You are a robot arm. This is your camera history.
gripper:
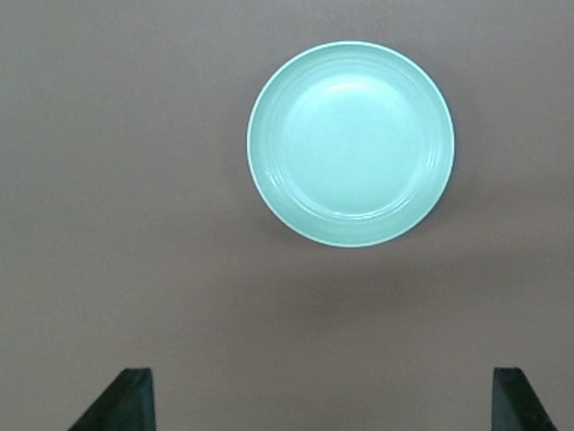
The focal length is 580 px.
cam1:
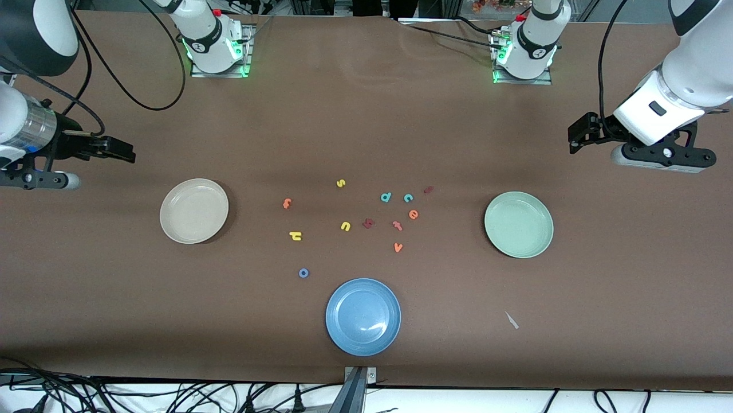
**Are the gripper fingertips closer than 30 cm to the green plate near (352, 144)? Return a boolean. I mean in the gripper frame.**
false

